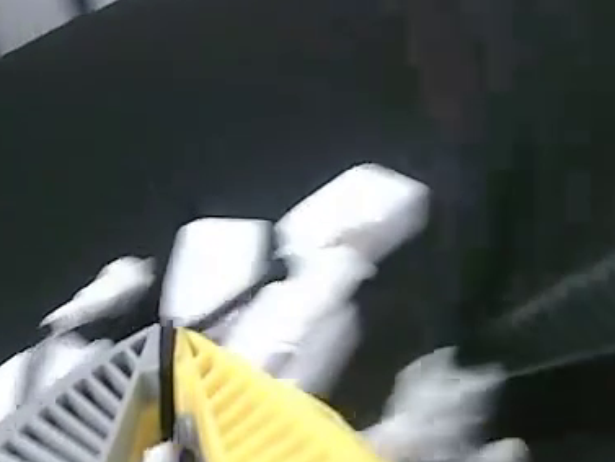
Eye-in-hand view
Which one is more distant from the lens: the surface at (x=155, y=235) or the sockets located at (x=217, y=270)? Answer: the surface at (x=155, y=235)
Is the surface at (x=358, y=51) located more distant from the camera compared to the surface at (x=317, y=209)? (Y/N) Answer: Y
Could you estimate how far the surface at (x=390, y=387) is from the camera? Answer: 25.5 cm
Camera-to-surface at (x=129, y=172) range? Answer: 35.2 cm
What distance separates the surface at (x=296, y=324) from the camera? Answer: 25.4 cm
